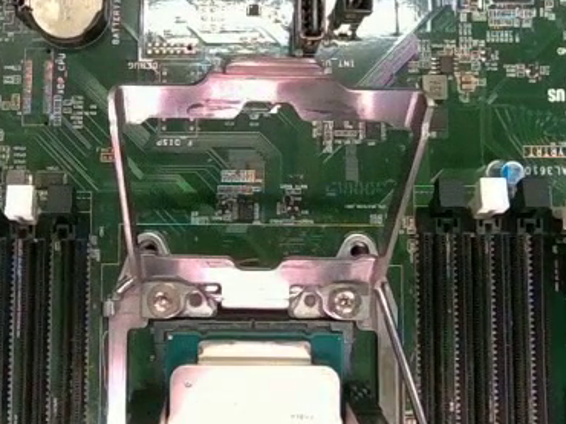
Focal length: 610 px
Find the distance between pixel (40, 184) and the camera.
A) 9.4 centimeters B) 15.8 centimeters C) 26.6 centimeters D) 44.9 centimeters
B
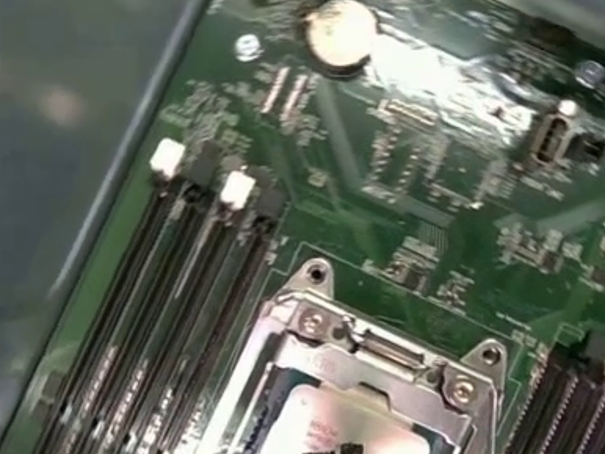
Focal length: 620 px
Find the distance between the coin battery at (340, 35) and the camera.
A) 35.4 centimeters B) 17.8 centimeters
B
